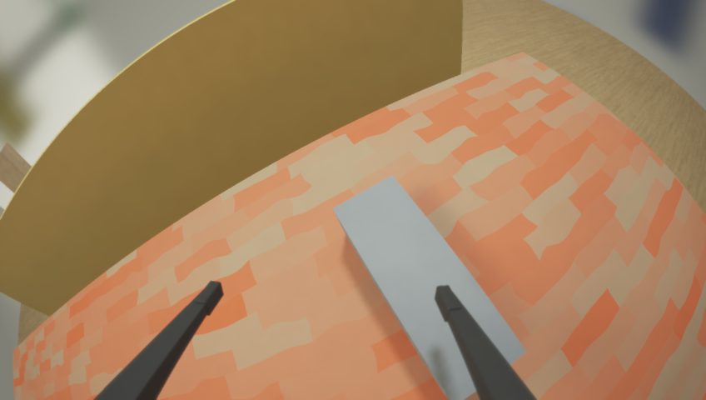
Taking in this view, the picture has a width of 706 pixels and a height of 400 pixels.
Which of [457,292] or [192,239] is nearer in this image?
[457,292]

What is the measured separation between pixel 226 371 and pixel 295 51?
391mm

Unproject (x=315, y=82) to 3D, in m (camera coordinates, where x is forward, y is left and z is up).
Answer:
(0.400, 0.058, 0.185)

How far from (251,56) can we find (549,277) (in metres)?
0.42

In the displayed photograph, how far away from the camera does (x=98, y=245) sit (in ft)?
1.24

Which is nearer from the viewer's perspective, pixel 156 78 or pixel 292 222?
pixel 292 222

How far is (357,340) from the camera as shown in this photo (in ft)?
0.57

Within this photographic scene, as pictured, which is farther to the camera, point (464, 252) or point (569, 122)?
point (569, 122)

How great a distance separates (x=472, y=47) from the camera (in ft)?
6.59

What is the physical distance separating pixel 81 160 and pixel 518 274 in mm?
561

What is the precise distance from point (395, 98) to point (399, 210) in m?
0.38

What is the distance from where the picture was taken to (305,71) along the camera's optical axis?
0.38 meters

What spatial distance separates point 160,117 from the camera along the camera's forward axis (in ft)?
1.02

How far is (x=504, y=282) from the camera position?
6.82 inches

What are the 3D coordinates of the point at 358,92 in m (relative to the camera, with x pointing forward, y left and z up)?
(0.451, -0.009, 0.188)

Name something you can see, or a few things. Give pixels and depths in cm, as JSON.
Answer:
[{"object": "block", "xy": [415, 277], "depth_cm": 15.2}]

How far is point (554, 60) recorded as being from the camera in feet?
5.78

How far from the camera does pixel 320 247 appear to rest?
0.22 m
